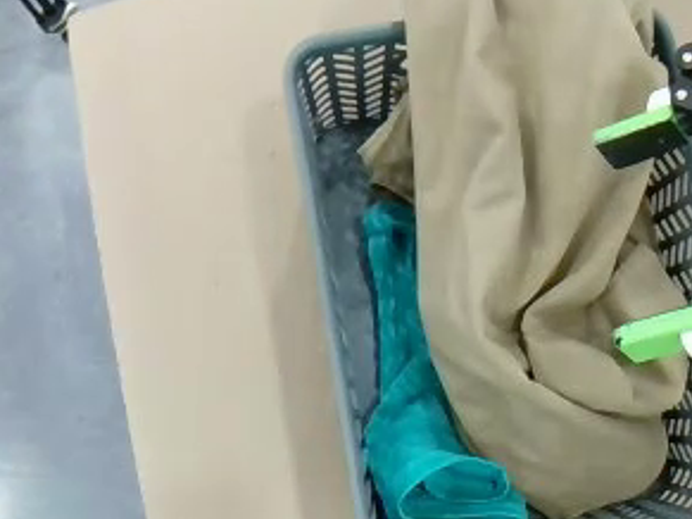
Please tell me whether the point at (676, 329) or the basket @ (322, 70) is farther from the camera.
basket @ (322, 70)
Which one is closer up, the point at (652, 194) or the point at (203, 39)?
point at (652, 194)
Of the point at (122, 422) and the point at (372, 74), which sits deeper in the scene?
point at (122, 422)
Which one is more in the foreground, the point at (462, 27) or the point at (238, 474)?
point at (462, 27)
